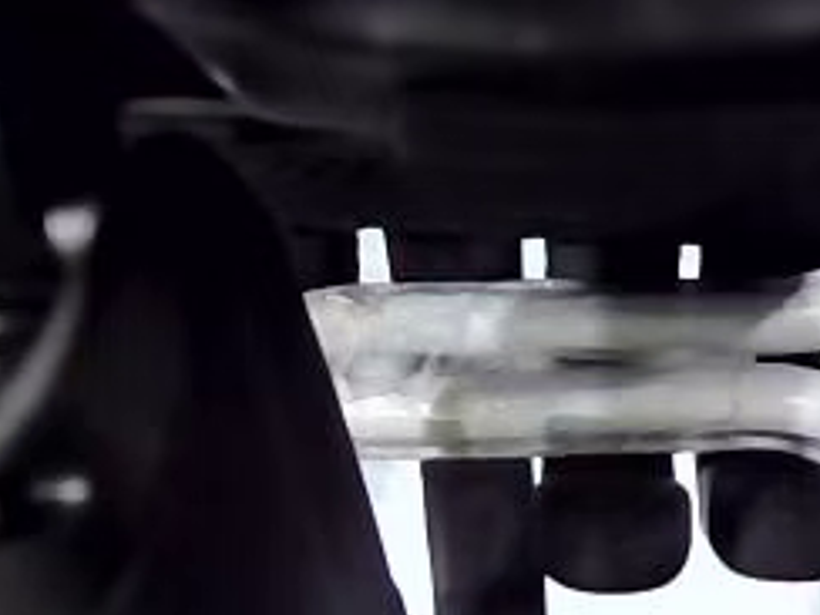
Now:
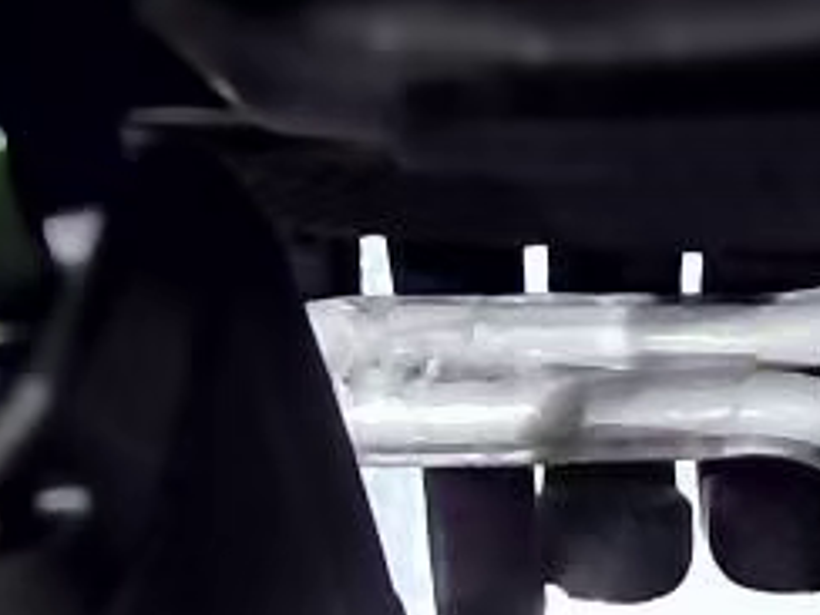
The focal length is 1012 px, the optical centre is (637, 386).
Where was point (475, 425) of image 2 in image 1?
moved
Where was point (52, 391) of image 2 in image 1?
on the gripper
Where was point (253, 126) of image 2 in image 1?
on the gripper
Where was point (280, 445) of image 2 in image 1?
on the gripper
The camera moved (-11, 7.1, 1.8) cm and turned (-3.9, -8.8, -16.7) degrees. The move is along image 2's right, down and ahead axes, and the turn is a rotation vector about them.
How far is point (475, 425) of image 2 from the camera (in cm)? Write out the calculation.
Same point in image 1: it moved, so can't triangulate
Depth ≈ 9.2 cm
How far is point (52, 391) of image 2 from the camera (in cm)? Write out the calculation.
Same point in image 1: it moves with the camera, so can't triangulate
Depth ≈ 4.7 cm
